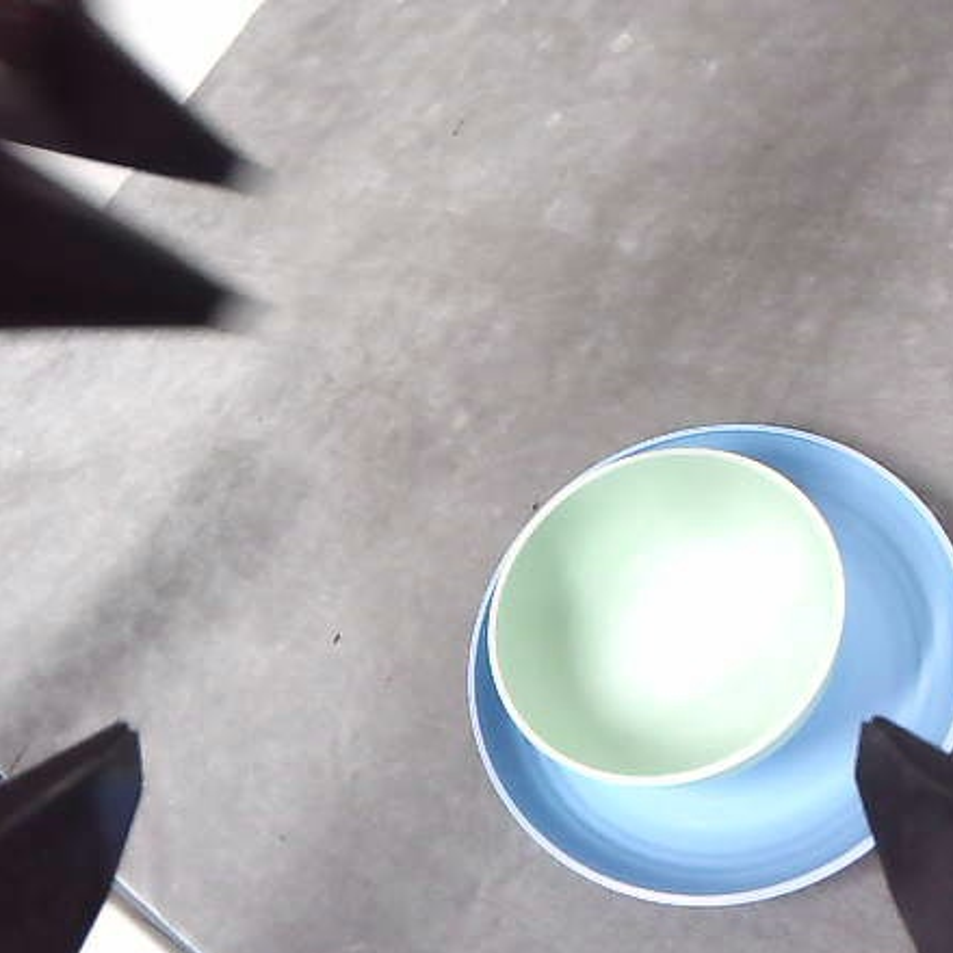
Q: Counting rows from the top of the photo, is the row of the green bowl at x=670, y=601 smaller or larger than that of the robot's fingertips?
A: Smaller
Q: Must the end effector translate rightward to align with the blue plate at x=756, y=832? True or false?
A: True
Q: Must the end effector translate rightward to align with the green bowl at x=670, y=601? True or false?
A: True
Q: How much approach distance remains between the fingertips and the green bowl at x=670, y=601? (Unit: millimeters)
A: About 272mm
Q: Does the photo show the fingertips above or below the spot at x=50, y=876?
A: Above
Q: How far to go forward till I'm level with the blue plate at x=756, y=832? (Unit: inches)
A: About 7.4in
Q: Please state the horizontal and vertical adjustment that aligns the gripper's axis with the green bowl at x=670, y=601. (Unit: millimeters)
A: 74mm right; 113mm down
